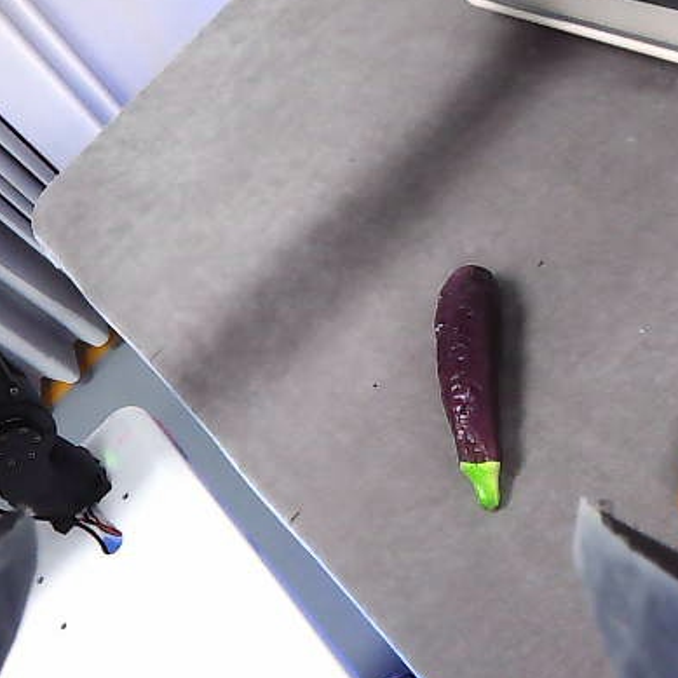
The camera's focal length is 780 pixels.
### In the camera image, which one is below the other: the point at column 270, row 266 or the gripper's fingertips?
the gripper's fingertips

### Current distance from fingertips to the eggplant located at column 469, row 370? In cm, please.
37.4

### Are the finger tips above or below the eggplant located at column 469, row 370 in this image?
below

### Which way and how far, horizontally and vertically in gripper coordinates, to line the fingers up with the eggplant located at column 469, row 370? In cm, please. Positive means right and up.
(9.7, -10.4)

